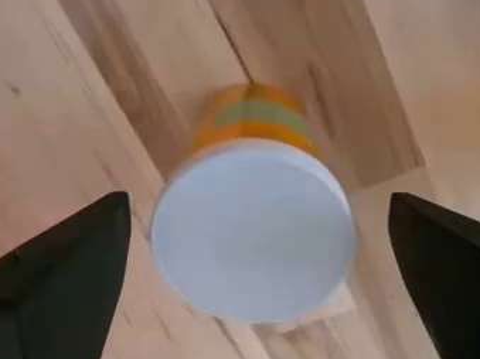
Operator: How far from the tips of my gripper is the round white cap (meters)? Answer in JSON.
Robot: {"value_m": 0.011}
